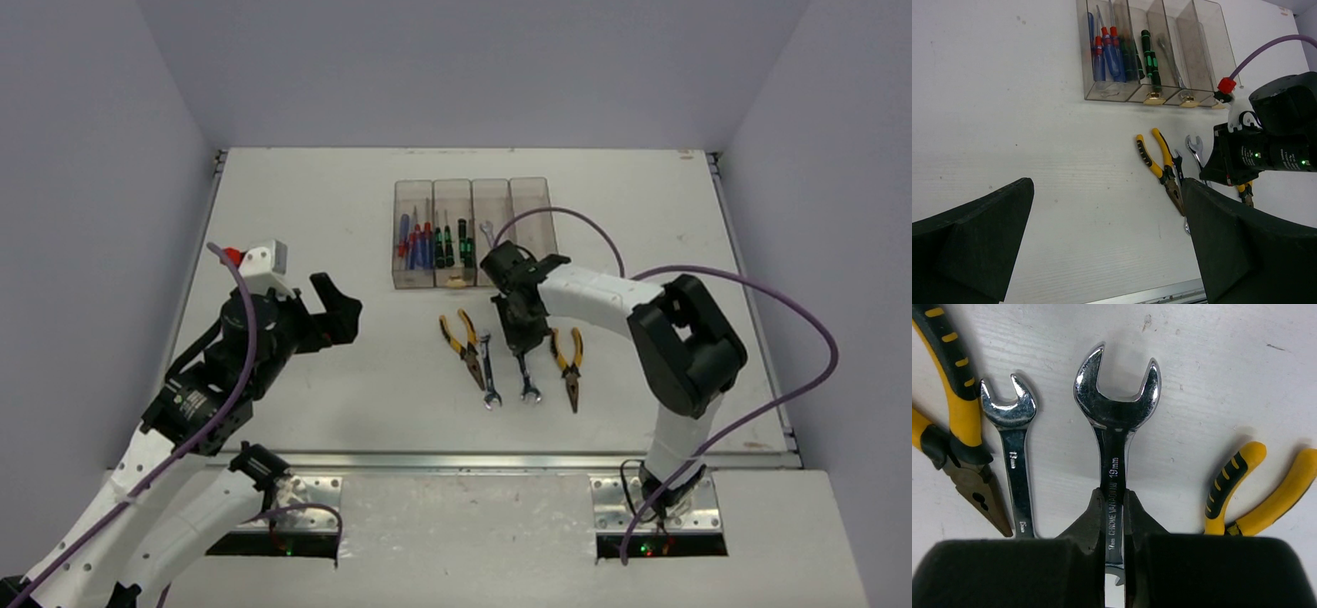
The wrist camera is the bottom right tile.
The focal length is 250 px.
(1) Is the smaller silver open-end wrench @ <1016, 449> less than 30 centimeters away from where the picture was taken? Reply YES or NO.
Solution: YES
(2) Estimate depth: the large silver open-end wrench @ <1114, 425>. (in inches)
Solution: I'd estimate 4.6 inches.
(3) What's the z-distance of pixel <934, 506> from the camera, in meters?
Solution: 0.172 meters.
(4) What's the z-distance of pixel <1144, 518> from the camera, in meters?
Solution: Approximately 0.098 meters.
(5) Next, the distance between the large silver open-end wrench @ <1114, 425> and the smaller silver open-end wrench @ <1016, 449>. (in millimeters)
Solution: I get 62 millimeters.
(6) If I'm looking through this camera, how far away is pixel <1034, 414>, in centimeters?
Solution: 12.8 centimeters.
